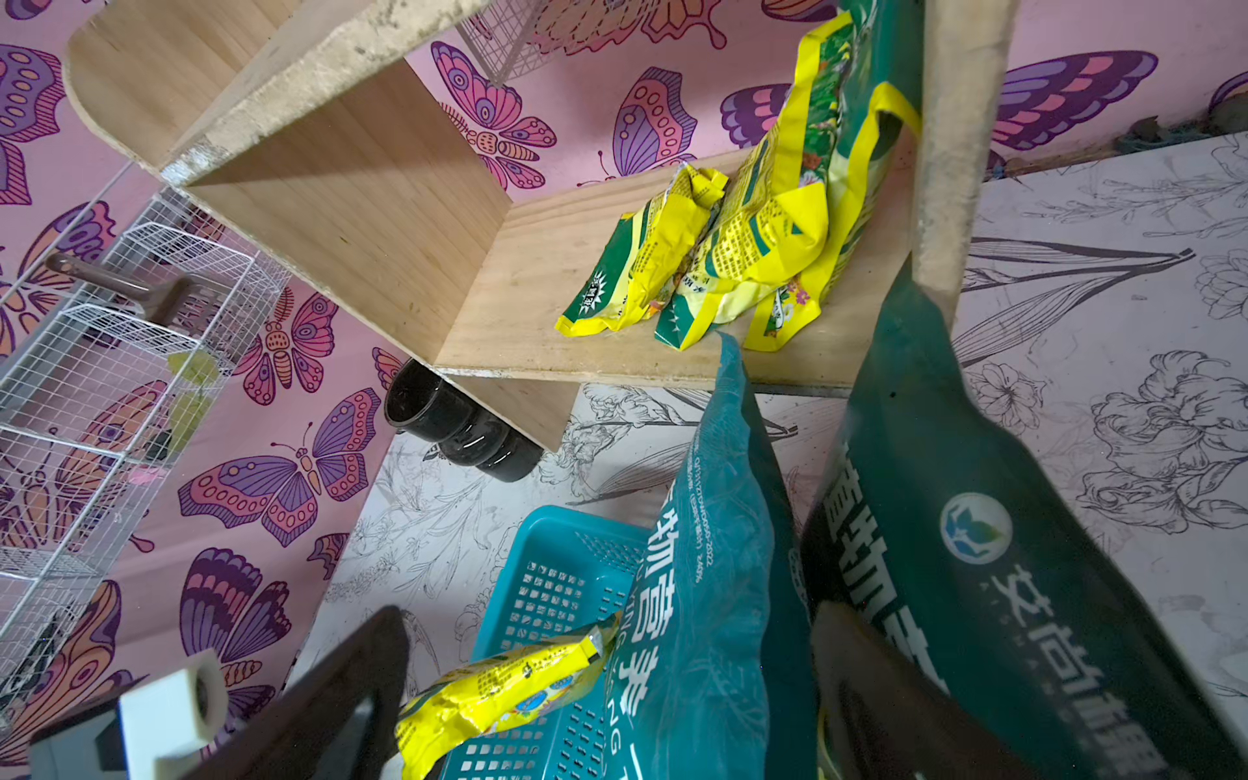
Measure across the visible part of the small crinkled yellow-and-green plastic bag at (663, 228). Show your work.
Physical size ≈ 11.7 cm
Edges: (599, 332), (699, 170)
Size in pixels = √((699 − 599)² + (332 − 170)²) = 190 px
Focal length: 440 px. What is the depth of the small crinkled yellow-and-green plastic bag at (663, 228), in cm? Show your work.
Depth = focal length × physical size ÷ size in pixels = 440 × 11.7 ÷ 190 = 27.1 cm
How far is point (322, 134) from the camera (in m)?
0.325
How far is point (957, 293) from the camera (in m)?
0.152
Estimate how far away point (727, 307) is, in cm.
26.0
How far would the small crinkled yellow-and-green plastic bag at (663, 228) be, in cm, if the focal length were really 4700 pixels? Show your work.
Depth = focal length × physical size ÷ size in pixels = 4700 × 11.7 ÷ 190 = 289.4 cm
